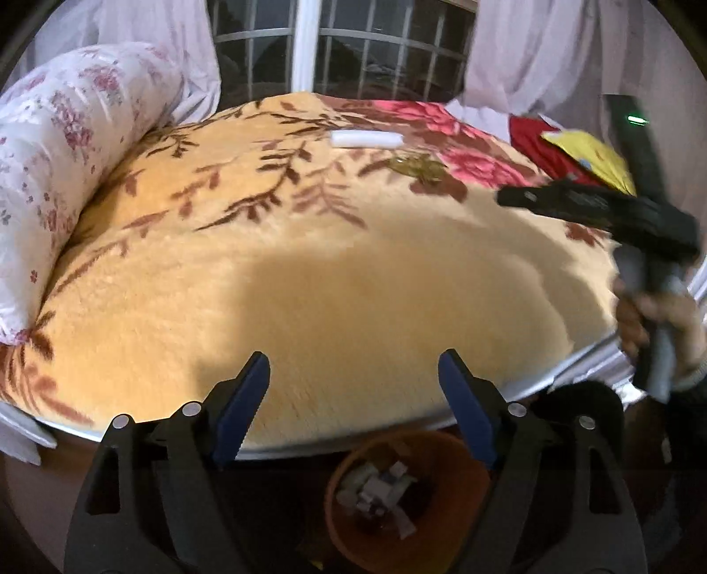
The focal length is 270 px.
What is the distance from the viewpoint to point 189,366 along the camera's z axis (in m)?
0.134

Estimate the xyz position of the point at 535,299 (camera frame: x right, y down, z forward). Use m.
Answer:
(0.152, 0.011, 0.193)

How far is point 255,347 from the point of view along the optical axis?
0.151m

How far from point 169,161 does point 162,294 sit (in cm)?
28.9

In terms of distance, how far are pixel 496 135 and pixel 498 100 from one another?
0.357ft

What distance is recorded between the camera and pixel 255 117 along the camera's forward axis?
1.514 feet

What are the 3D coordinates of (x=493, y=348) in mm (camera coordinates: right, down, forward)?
(95, 42, 168)

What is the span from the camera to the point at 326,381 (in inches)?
5.81

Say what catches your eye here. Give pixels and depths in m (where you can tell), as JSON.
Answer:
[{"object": "crumpled gold-green wrapper", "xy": [416, 167], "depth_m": 0.384}, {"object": "white foam strip", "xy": [367, 138], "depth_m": 0.375}, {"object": "orange bin", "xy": [460, 481], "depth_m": 0.349}, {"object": "floral pillow", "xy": [66, 146]}, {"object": "barred window", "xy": [345, 49]}, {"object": "floral blanket", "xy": [309, 274], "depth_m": 0.190}]

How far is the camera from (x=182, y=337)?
0.142 metres

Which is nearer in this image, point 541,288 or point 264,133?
point 541,288

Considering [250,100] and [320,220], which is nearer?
[320,220]

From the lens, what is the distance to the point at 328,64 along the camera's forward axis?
58.6cm

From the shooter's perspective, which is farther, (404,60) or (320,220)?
(404,60)

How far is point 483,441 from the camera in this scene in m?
0.068

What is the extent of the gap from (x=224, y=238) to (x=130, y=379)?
0.138 metres

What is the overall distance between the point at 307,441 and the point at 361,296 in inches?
3.96

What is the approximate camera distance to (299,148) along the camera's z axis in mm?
368
